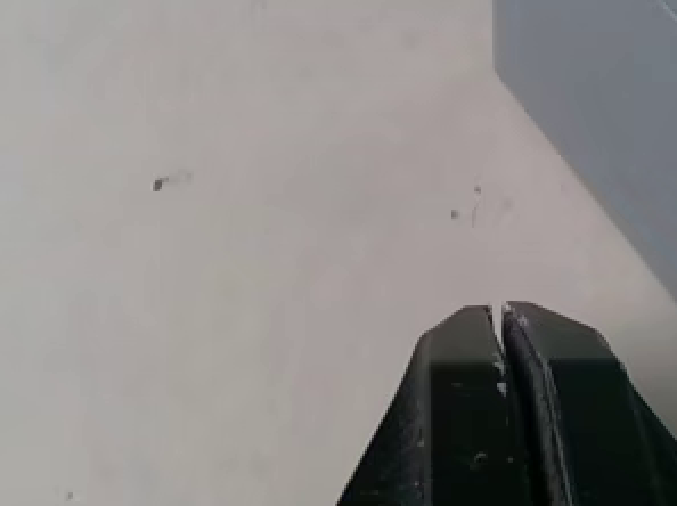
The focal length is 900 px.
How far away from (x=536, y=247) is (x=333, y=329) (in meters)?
0.028

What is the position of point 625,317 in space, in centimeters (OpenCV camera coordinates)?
(3.5, 0.8, 10.6)

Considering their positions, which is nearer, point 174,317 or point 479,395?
point 479,395

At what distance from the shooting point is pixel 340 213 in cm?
12.3

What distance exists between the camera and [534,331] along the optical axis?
8.7 cm

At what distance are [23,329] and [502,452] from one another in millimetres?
78

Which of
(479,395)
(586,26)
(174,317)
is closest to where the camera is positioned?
(479,395)

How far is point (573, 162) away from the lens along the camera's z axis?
0.121 m

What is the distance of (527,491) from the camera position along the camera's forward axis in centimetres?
6.4

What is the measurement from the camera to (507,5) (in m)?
0.116

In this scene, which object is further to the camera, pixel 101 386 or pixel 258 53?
pixel 258 53

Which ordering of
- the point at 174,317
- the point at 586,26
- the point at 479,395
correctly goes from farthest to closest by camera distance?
1. the point at 174,317
2. the point at 586,26
3. the point at 479,395

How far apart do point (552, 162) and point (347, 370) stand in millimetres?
41

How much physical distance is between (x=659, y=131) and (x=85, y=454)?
78 mm

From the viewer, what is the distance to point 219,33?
0.463 feet

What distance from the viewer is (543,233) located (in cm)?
11.7

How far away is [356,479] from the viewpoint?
6.9 centimetres

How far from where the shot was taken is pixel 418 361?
82 millimetres

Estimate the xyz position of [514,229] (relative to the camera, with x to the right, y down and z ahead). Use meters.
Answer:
(0.023, -0.003, 0.118)

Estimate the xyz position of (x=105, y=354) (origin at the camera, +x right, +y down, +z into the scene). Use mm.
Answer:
(-30, 13, 119)

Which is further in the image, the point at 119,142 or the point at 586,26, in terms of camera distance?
the point at 119,142

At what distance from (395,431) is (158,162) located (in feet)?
0.236

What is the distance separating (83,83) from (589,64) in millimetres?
78
